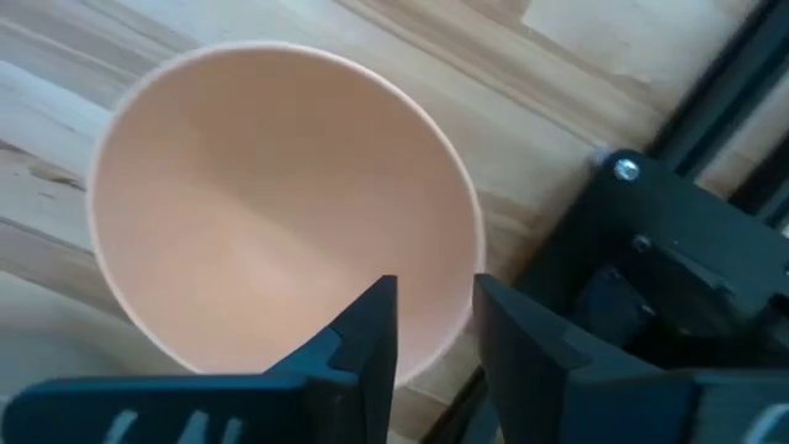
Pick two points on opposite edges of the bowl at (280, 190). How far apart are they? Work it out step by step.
Actual size ≈ 14.5 cm
Edge pixels: (89, 199), (480, 221)
Size in pixels = √((480 − 89)² + (221 − 199)²) = 392 px
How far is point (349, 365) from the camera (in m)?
0.06
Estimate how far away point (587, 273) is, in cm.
20.3
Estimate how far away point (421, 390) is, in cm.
27.7
